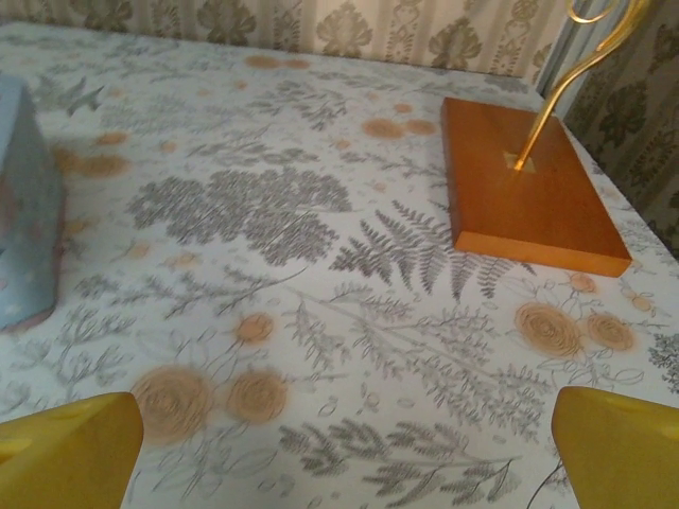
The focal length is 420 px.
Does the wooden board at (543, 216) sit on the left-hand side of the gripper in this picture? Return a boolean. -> False
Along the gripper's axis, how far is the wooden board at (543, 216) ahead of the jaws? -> Approximately 21.7 cm.
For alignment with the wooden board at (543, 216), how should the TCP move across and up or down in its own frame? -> 14.9 cm right, 3.2 cm down.
